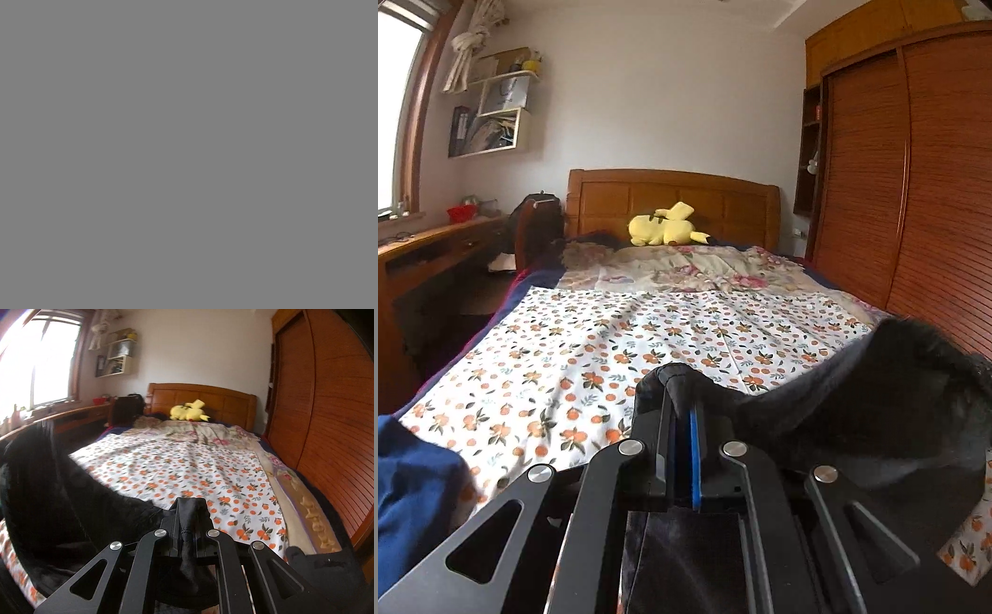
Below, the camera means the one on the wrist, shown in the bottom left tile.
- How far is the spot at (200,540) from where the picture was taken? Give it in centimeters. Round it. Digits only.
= 8
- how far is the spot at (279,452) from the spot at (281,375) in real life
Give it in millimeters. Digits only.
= 851
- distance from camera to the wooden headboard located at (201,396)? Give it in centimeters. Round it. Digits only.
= 169
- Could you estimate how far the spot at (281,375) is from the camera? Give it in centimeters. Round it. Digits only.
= 103
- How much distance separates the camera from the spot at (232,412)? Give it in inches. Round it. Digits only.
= 66
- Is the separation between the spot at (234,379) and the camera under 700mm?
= no
